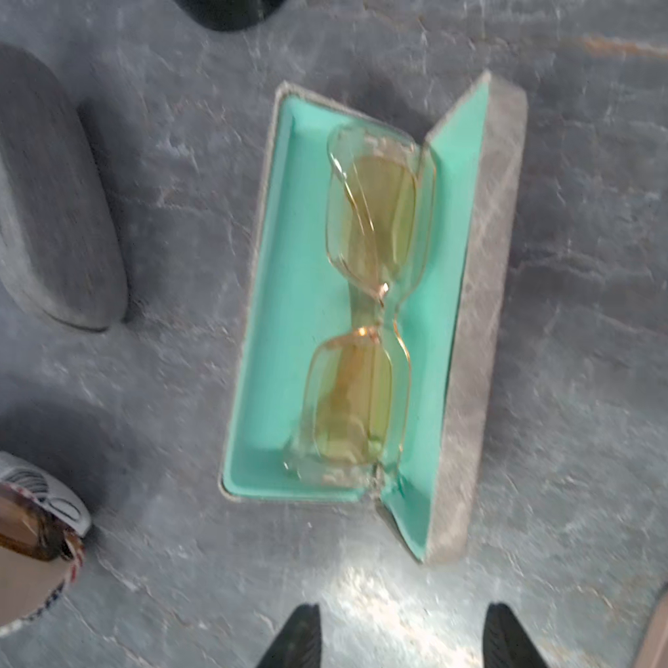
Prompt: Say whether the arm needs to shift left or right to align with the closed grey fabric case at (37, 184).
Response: Left.

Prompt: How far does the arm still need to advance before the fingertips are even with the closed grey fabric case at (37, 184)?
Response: 7 inches.

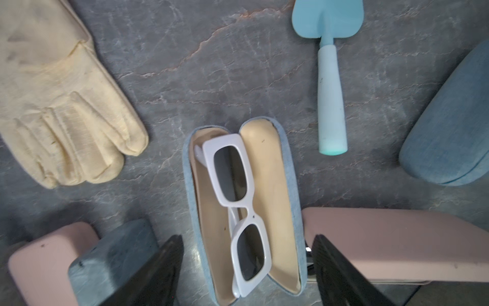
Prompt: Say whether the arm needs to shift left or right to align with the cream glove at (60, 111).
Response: Left.

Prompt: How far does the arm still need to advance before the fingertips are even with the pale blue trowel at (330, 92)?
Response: 4 inches.

